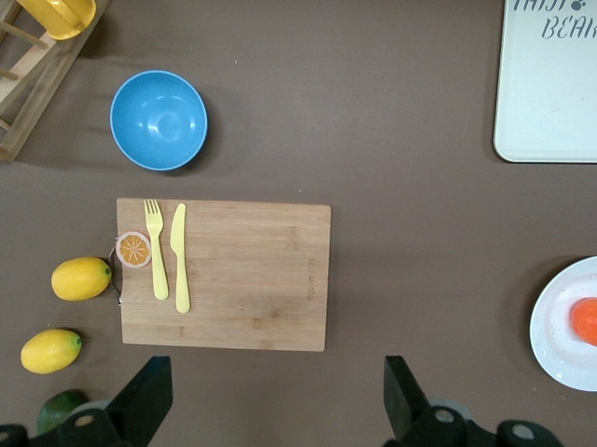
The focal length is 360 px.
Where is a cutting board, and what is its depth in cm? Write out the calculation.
Location: (257, 256)
Edges: (122, 270), (327, 278)
Apparent size = sqrt((327 - 122)^2 + (278 - 270)^2) = 205 px
Actual size: about 32.2 cm
Distance from the camera = focal length * actual size / apparent size = 360 * 32.2 / 205 = 56.5 cm
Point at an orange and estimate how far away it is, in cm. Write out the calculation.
Location: (133, 247)
Edges: (133, 231), (133, 267)
Apparent size = 267 - 231 = 36 px
Actual size: about 5.7 cm
Distance from the camera = focal length * actual size / apparent size = 360 * 5.7 / 36 = 57.0 cm
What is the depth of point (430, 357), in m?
0.596
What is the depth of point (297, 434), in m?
0.616
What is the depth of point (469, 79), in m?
0.535
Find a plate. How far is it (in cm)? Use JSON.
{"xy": [569, 358], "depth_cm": 59.2}
